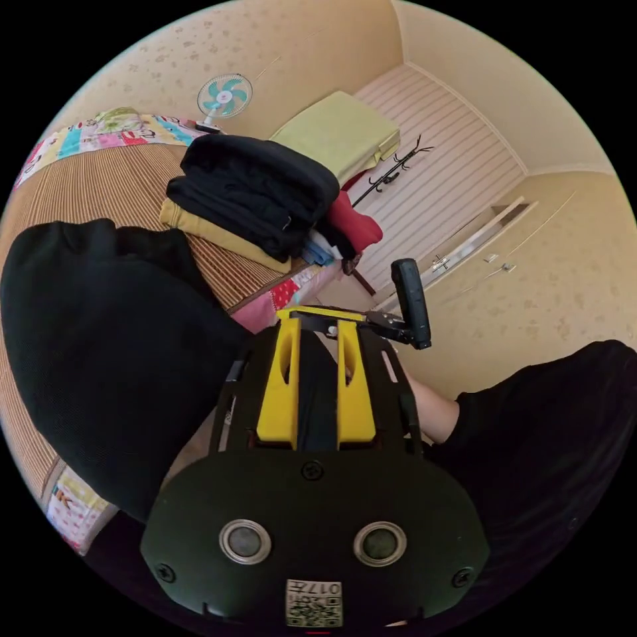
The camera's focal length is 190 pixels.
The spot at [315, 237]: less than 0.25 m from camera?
No.
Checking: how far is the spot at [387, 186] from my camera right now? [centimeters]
178.2
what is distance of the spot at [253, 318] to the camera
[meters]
0.295
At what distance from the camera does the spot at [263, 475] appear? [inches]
1.7
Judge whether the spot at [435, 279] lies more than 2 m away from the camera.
No.
